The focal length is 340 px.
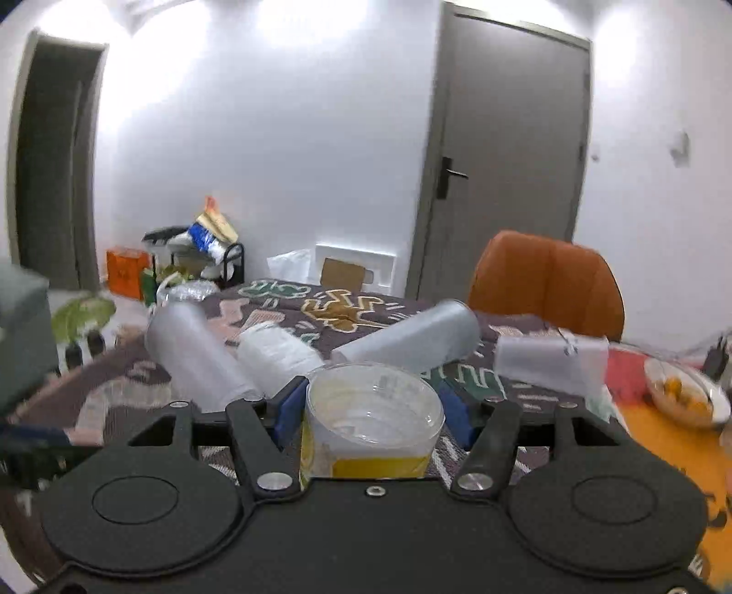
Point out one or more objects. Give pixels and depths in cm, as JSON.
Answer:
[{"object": "yellow-labelled cup", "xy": [370, 425], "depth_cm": 10.8}, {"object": "grey door", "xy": [508, 151], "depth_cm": 158.4}, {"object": "orange chair", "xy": [544, 279], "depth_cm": 86.3}]

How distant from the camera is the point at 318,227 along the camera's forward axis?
1889 mm

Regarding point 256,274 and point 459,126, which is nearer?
point 459,126

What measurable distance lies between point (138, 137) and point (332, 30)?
61.25 inches

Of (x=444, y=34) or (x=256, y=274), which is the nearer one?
(x=444, y=34)

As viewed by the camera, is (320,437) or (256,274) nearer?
(320,437)

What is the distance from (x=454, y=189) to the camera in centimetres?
170.0

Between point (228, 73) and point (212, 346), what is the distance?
2.099m

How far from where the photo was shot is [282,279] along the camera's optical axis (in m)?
1.781

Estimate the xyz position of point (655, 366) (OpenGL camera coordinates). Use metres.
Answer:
(0.495, -0.115, -0.446)

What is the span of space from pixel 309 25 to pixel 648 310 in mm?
2195

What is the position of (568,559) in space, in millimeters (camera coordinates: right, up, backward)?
(28, -37, -33)

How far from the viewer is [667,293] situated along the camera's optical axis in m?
0.819

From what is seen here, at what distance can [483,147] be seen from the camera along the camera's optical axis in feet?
5.250

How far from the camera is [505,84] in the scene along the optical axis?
1.458 meters

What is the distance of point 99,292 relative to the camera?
211.5 cm

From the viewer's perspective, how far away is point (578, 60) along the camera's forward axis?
131.2 cm

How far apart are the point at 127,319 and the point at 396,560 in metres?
2.448
